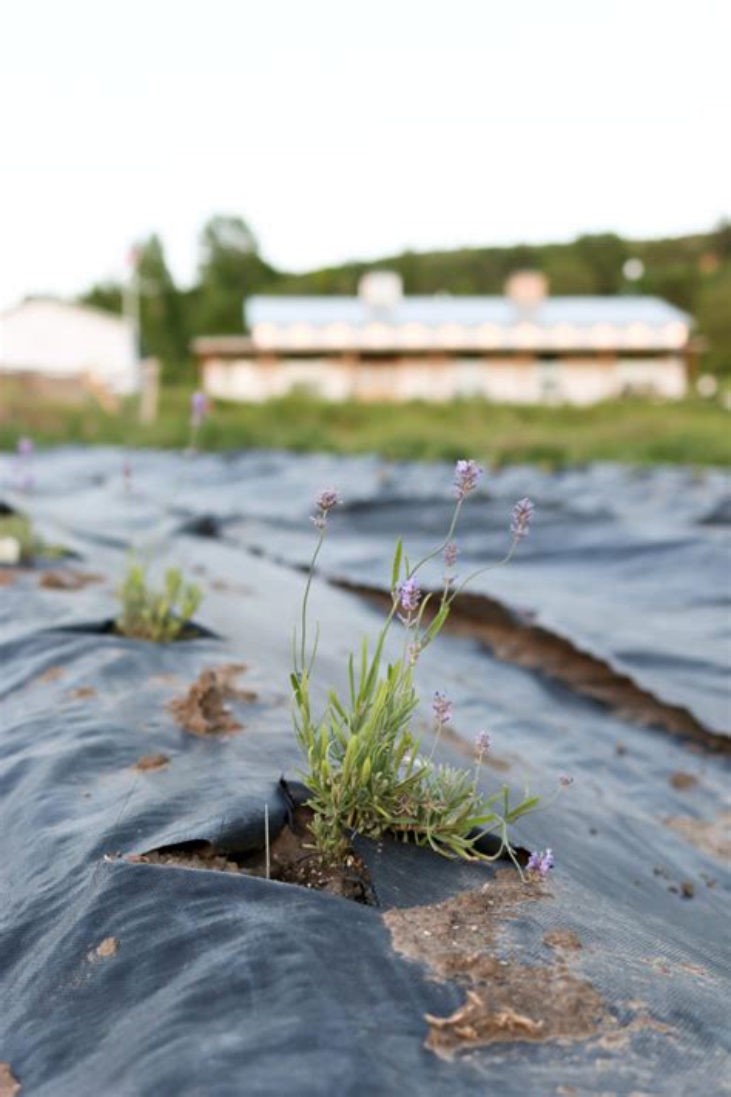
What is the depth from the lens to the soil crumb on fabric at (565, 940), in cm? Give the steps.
Opposite edges: (543, 940), (581, 943)
Real size across the view ≈ 6.3 cm
Apparent size = sqrt((581 - 543)^2 + (943 - 940)^2) = 38 px
Focal length ≈ 1020 px
Distance = focal length * real size / apparent size = 1020 * 6.3 / 38 = 169.1 cm
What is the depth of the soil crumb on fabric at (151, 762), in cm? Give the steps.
Opposite edges: (133, 766), (170, 760)
Real size across the view ≈ 8.5 cm
Apparent size = sqrt((170 - 133)^2 + (766 - 760)^2) = 37 px
Distance = focal length * real size / apparent size = 1020 * 8.5 / 37 = 234.3 cm
